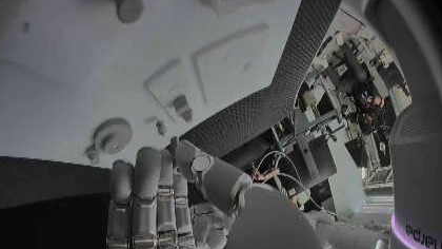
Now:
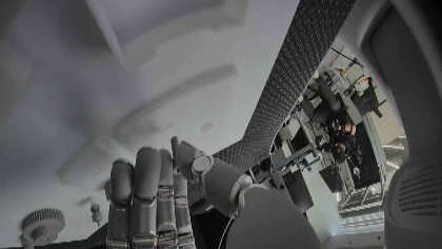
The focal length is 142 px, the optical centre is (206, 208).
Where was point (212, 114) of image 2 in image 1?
[251, 57]
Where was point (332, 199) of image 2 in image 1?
[356, 174]
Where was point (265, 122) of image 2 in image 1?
[289, 73]
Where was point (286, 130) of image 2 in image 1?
[311, 95]
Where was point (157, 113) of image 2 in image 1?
[220, 49]
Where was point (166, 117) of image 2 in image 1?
[225, 53]
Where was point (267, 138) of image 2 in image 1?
[291, 91]
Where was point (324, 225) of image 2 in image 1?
[347, 199]
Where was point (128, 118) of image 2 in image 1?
[203, 49]
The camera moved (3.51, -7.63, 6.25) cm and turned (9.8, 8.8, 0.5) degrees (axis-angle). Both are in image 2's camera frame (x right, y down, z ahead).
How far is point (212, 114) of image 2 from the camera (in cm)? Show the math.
Same point in image 1: (251, 57)
Lens distortion: too large to triangulate
Depth: about 15.2 cm
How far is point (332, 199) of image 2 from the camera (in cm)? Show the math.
Same point in image 1: (356, 174)
Lens distortion: too large to triangulate
Depth: about 279.4 cm
